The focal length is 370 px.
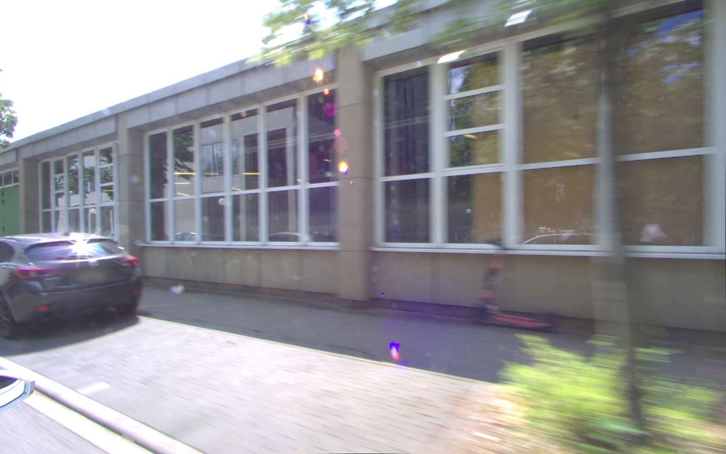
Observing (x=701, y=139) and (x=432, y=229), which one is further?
(x=432, y=229)

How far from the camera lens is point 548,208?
541 centimetres

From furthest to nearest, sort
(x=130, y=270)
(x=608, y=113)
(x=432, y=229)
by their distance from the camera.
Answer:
1. (x=432, y=229)
2. (x=130, y=270)
3. (x=608, y=113)

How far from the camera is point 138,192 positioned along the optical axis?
1058cm

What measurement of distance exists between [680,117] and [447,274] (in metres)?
3.58

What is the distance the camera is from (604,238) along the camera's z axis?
5.00 metres

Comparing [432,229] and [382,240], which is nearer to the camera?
[382,240]

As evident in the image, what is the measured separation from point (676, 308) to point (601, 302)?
30.5 inches

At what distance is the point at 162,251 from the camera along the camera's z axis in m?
10.2

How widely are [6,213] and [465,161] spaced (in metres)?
24.4

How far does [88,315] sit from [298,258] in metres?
3.83

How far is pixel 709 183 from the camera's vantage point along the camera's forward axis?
455 centimetres

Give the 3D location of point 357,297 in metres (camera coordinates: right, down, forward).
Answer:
(-0.10, 1.06, 6.48)

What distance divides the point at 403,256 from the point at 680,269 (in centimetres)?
369

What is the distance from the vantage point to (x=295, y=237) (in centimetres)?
914

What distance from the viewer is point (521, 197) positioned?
5.59 m

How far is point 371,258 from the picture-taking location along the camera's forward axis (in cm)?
662

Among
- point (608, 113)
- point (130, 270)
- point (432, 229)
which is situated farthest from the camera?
point (432, 229)

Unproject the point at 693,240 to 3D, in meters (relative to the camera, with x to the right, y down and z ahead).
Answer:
(4.11, 0.07, 4.63)

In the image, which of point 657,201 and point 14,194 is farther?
point 14,194

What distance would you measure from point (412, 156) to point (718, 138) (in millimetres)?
19553

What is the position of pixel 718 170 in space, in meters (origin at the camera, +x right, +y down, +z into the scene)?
(4.25, -0.73, 4.45)

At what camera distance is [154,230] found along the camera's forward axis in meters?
10.9
